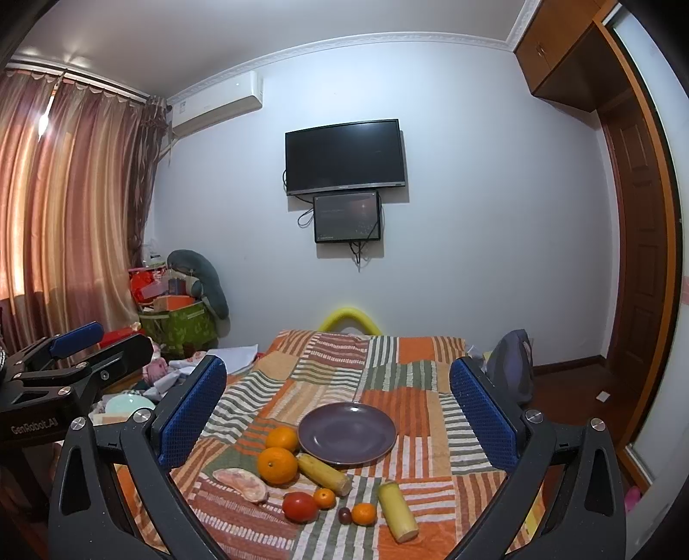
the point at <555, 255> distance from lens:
131.6 cm
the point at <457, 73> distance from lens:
125.8 cm
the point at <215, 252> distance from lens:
182.0 cm
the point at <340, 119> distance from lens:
149.7 cm
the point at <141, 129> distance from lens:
150.6 cm
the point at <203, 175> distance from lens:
176.5 cm
